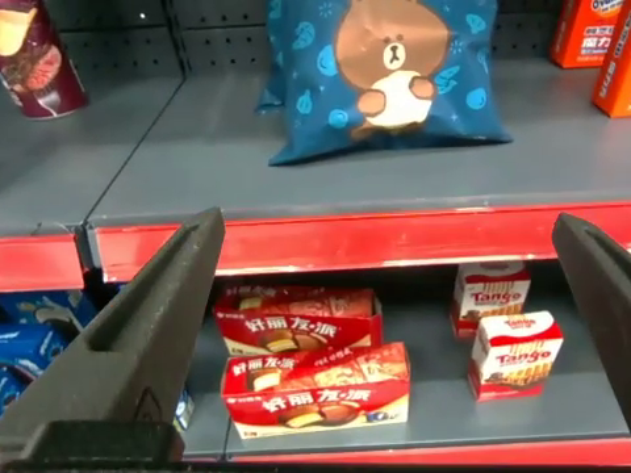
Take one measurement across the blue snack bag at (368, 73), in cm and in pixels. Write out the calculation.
True size ≈ 16.5 cm
Edge pixels: (284, 82), (488, 62)
Size in the image = sqrt((488 - 284)^2 + (82 - 62)^2) = 205 px
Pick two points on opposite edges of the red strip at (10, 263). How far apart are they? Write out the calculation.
True size ≈ 4.1 cm
Edge pixels: (10, 238), (12, 291)
Size in the image = sqrt((12 - 10)^2 + (291 - 238)^2) = 53 px
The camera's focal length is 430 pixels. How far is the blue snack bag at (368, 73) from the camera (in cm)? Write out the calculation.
Distance = focal length * true size / size in the image = 430 * 16.5 / 205 = 34.6 cm
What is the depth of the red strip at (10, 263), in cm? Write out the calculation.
Distance = focal length * true size / size in the image = 430 * 4.1 / 53 = 33.3 cm
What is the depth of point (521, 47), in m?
0.535
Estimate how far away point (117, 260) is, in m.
0.315
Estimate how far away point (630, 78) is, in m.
0.382
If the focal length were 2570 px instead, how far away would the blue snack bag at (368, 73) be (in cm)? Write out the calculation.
Distance = focal length * true size / size in the image = 2570 * 16.5 / 205 = 206.9 cm
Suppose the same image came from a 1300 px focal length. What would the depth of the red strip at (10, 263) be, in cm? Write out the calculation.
Distance = focal length * true size / size in the image = 1300 * 4.1 / 53 = 100.6 cm
